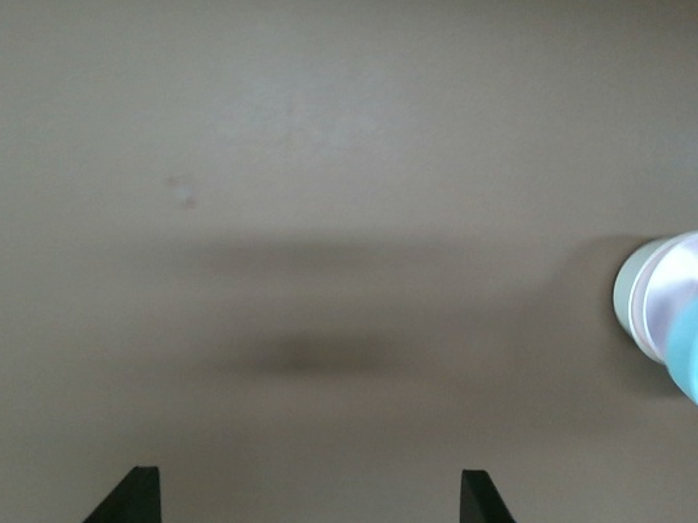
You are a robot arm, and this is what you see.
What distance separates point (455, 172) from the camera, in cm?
I'd say 44.4cm.

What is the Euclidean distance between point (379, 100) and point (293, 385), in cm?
I get 26.4cm.

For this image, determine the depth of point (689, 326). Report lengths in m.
The camera is 0.388m from point (689, 326).

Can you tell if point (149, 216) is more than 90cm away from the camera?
no

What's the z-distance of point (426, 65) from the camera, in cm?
Estimated at 42.7cm.

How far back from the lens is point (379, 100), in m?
Around 0.429m.

